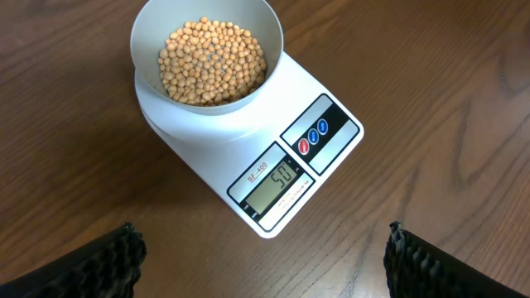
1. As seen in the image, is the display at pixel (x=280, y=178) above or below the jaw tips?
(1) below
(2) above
(2) above
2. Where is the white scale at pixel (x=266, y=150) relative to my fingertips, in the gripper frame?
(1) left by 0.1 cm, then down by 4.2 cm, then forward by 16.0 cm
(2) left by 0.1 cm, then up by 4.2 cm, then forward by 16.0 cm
(1) left by 0.1 cm, then down by 4.2 cm, then forward by 16.0 cm
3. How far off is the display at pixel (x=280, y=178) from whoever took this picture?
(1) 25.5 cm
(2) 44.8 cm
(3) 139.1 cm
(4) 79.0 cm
(1) 25.5 cm
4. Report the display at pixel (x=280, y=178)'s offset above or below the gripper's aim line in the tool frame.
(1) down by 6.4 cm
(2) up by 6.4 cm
(1) down by 6.4 cm
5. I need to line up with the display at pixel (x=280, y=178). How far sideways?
Right by 1.2 cm.
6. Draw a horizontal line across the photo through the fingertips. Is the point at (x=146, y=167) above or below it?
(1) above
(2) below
(1) above
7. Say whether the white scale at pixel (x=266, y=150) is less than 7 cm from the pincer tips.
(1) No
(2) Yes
(1) No
